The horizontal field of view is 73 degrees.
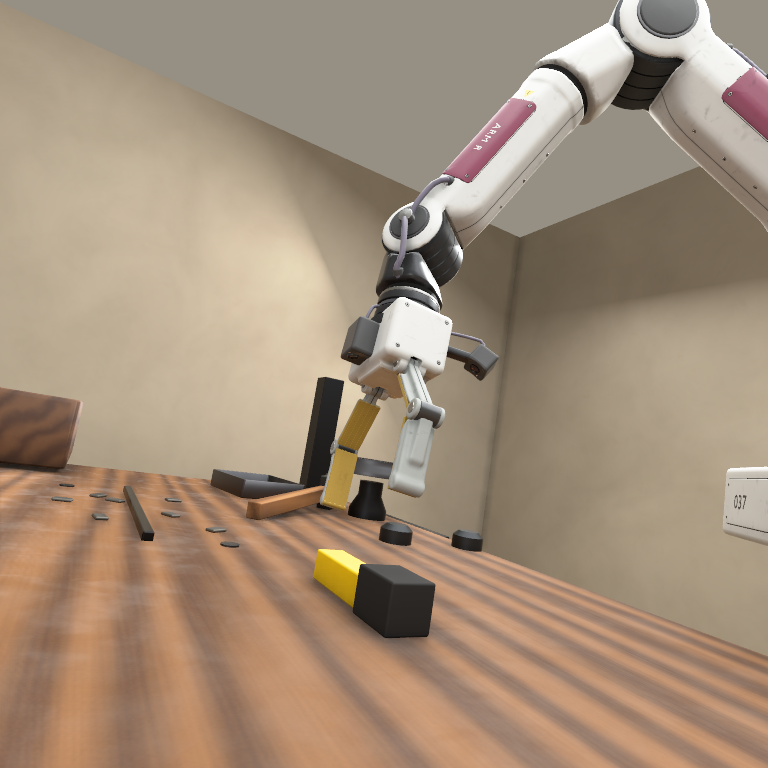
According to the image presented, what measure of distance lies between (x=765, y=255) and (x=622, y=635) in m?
1.784

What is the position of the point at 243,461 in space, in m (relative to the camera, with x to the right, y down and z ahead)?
(-0.555, 0.306, 2.059)

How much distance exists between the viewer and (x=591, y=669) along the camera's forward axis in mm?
345

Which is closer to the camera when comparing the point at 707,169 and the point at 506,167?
the point at 506,167

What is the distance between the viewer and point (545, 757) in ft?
0.744

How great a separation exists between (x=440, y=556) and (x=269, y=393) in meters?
1.555

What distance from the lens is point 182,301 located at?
6.466ft

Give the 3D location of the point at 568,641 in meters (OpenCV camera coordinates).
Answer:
(0.141, 0.197, 0.399)

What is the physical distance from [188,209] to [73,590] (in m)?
1.919

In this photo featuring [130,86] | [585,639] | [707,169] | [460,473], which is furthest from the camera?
[460,473]

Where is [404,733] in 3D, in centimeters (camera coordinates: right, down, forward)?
(0.9, 15.3, 22.8)

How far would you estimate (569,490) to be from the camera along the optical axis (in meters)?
2.214

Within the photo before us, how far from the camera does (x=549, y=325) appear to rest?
2.509 m

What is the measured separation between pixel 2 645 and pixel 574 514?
2.191 metres

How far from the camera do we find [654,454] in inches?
75.53

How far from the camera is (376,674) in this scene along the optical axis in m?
0.284

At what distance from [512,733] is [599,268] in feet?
7.733

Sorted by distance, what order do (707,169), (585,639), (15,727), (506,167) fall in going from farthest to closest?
(707,169)
(506,167)
(585,639)
(15,727)

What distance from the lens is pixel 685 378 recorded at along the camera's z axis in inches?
73.83

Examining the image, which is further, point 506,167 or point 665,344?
point 665,344

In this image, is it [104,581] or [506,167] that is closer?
[104,581]

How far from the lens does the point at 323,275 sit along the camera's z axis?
7.408ft

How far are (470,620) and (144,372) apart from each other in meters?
1.772
